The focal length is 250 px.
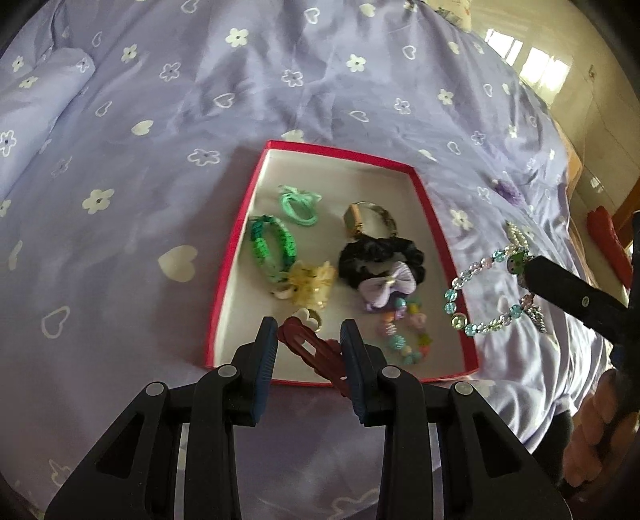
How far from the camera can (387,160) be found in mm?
312

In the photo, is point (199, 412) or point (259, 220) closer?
point (199, 412)

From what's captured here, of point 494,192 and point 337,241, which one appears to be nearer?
point 337,241

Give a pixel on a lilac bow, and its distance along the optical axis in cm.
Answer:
(382, 286), 18.9 cm

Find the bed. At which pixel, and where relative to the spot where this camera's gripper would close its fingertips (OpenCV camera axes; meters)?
(200, 100), offset (-0.181, -0.309, 0.190)

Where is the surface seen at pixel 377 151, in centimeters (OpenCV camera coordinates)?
(10.8, -17.7, 35.4)

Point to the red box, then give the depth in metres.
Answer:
(434,225), 0.256 metres

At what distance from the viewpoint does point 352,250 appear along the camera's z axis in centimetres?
21.5

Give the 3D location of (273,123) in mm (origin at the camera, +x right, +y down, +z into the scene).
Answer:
(-56, -223, 346)

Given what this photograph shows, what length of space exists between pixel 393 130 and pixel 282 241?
0.335 meters

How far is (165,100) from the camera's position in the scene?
0.987 ft

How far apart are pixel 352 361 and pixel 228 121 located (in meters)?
0.370

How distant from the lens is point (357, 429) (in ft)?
0.423

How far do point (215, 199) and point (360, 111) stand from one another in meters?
0.330

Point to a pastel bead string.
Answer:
[404, 336]

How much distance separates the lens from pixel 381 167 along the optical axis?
32.0cm

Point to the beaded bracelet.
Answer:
(486, 296)

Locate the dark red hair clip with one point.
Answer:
(316, 352)

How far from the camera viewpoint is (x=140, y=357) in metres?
0.140

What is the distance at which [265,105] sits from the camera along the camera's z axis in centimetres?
34.7

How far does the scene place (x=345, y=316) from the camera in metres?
0.200

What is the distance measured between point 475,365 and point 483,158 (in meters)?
0.561

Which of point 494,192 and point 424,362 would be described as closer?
point 424,362
